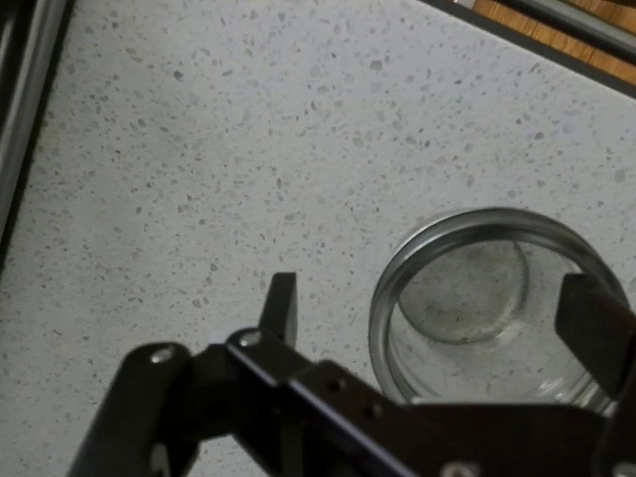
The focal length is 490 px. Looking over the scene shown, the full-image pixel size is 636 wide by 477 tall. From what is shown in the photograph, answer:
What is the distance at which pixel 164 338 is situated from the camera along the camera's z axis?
9.74 inches

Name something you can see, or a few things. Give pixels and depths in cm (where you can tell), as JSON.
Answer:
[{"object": "countertop", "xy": [205, 165], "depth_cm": 22.7}, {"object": "silver ring", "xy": [495, 223]}]

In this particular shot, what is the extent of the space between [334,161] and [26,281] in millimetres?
164

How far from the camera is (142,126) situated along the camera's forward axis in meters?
0.226

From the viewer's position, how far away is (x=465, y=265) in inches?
8.87

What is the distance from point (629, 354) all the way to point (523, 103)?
12.7cm

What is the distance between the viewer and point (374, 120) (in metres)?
0.217

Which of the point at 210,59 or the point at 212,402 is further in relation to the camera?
the point at 210,59

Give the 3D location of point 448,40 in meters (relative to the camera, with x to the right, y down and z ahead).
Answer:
(0.056, -0.085, 0.208)

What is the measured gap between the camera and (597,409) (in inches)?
9.09

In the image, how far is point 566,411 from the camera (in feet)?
0.302

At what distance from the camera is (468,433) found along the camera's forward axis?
85mm

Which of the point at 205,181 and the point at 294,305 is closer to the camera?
the point at 294,305

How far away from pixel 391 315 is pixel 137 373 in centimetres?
15.1

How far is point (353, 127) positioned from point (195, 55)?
7.7 centimetres

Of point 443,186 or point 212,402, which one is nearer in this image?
point 212,402

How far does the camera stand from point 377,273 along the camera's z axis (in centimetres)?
23.2

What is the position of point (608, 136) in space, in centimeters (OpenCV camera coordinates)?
(12.8, -4.5, 21.1)
